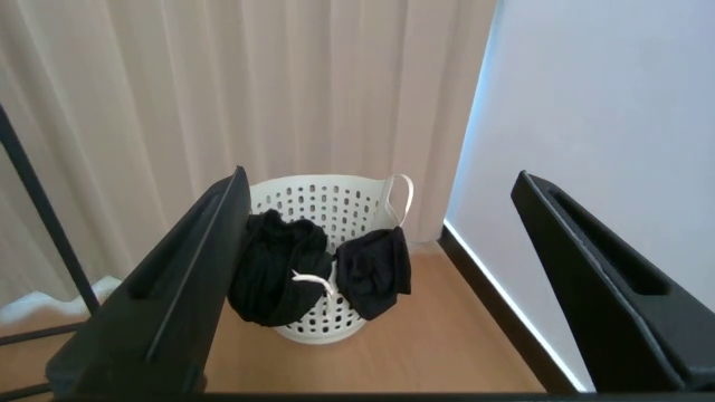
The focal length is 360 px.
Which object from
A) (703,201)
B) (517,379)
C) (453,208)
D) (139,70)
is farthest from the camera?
(453,208)

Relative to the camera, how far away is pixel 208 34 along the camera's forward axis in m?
0.786

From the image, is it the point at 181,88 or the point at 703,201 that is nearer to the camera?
the point at 703,201

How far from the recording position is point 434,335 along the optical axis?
3.298 feet

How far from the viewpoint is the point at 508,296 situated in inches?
39.71

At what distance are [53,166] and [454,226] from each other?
1.147 meters

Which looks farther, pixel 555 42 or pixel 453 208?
pixel 453 208

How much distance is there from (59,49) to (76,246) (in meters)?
0.527

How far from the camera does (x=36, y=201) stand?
65.4 centimetres

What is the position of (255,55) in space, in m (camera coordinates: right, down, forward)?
(-0.226, -0.331, 0.814)

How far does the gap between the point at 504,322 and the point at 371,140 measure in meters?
0.640

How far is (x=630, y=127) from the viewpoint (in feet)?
2.086

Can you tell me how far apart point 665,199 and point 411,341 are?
65.9 cm

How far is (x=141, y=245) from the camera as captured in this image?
1.001 m

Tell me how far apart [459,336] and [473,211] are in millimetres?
376

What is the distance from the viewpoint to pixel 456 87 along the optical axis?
1.004 meters

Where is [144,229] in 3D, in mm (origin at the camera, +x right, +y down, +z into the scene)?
(-584, 77, 997)

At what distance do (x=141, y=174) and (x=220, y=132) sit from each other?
0.799 feet

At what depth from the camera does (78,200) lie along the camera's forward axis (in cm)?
91.4

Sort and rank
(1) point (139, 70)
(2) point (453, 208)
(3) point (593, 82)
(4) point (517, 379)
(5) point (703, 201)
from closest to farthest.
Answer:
1. (5) point (703, 201)
2. (3) point (593, 82)
3. (1) point (139, 70)
4. (4) point (517, 379)
5. (2) point (453, 208)

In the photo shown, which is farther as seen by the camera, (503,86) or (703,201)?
(503,86)

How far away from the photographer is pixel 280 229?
766 millimetres

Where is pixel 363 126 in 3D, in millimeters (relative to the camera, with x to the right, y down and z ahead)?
(24, -208, 1003)
